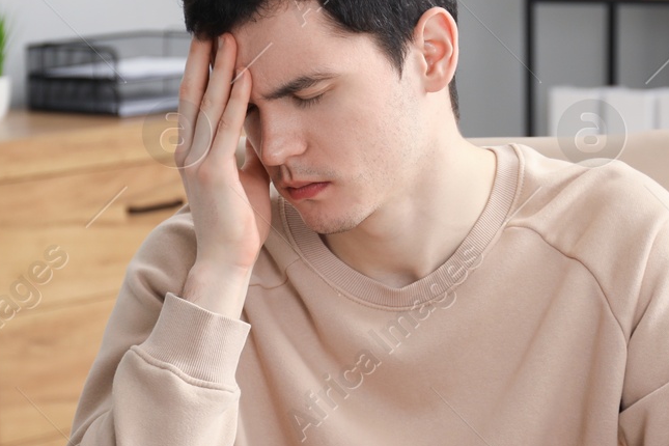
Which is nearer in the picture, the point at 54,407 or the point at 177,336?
the point at 177,336

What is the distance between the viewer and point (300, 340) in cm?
169

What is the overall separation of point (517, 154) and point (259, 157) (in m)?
0.28

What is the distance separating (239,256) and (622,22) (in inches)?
106

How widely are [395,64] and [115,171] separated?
1.86 meters

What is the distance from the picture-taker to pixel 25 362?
3.27 meters

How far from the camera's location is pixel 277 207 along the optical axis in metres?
1.76

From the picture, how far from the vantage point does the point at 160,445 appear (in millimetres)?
1522

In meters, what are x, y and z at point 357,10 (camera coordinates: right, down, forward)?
(0.02, -0.20, 1.57)

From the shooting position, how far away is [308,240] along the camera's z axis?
1729mm

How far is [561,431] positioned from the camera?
1.61 meters

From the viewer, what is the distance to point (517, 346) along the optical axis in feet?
5.37

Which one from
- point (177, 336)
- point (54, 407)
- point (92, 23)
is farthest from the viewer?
point (92, 23)

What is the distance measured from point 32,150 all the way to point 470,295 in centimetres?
176

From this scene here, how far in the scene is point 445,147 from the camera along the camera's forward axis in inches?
66.6

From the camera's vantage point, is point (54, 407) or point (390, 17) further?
point (54, 407)

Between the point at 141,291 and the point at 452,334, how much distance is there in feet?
1.01

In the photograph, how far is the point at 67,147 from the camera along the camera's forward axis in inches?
130

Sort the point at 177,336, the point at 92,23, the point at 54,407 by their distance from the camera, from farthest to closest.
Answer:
the point at 92,23 → the point at 54,407 → the point at 177,336

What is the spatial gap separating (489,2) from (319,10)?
286cm

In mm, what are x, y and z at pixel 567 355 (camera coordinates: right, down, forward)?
(224, 127, 1604)

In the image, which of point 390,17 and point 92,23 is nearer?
point 390,17

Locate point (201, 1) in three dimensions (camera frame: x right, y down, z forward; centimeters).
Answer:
(-12, -21, 159)
